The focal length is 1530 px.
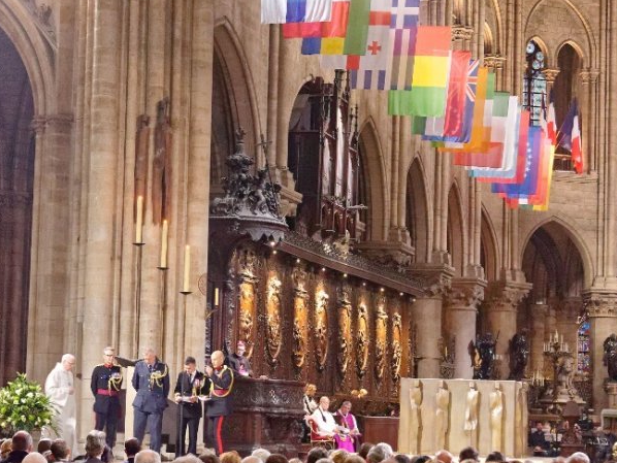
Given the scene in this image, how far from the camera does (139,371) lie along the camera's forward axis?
757 inches

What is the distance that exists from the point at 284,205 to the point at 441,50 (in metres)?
3.91

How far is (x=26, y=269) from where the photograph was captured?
3075 cm

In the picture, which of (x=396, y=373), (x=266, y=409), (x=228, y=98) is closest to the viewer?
(x=266, y=409)

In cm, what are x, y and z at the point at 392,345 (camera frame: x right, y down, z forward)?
(199, 272, 3642)

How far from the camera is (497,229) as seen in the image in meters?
44.9

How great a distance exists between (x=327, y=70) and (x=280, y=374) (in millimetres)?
6752

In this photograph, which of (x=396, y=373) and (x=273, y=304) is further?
(x=396, y=373)

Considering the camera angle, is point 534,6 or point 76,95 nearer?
point 76,95

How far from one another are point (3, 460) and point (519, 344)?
31660 millimetres

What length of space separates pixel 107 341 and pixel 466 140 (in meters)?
10.1

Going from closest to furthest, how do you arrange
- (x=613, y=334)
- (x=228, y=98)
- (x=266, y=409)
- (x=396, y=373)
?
(x=266, y=409) → (x=228, y=98) → (x=396, y=373) → (x=613, y=334)

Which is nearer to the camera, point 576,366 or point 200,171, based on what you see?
point 200,171

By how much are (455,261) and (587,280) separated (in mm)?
5749

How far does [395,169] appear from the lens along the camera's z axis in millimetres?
36350

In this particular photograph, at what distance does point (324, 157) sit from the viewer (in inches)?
1203

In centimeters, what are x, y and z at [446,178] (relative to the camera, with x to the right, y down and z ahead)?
(361, -138, 4058)

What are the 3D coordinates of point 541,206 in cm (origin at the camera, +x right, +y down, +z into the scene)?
(530, -56, 3534)

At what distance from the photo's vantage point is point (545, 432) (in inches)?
1400

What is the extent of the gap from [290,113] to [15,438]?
690 inches

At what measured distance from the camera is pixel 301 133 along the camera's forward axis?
3081cm

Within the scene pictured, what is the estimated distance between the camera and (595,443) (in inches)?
1284

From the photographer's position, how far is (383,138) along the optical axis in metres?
35.7
